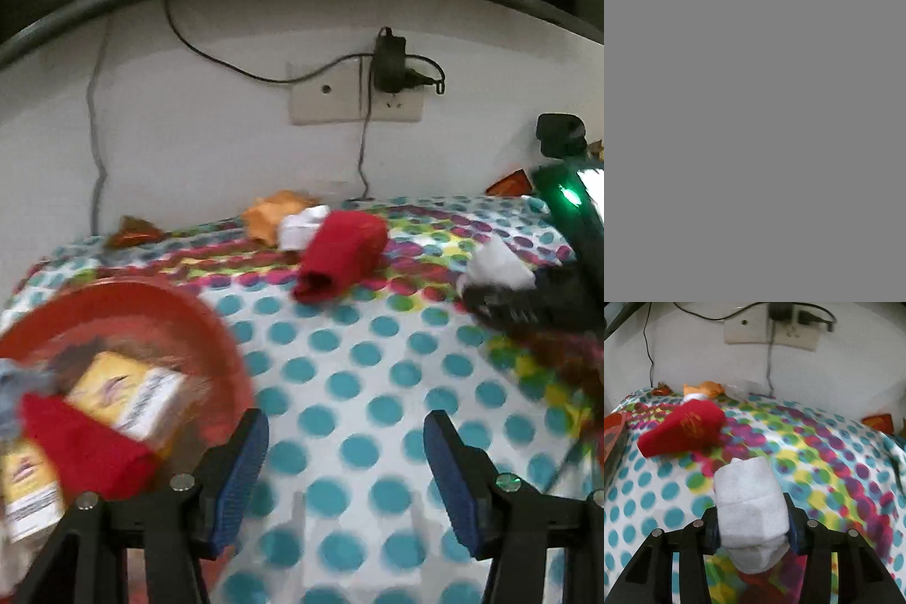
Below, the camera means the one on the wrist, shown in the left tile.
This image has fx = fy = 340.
A straight line from the red sock near (340, 256) to the point at (207, 165) would be 24.6 cm long.
Behind the point at (179, 400), at a greater camera distance, sits the point at (311, 38), by 10.3 cm.
In this image, the depth of the red sock near (340, 256) is roughly 25.9 cm.
Going straight from the red basin near (173, 301) to the point at (138, 61) covers 29.4 cm.
The estimated depth of the red basin near (173, 301) from the camera is 27.1 cm.
Out of the point at (204, 342) and the point at (138, 61), closest to the camera is the point at (204, 342).
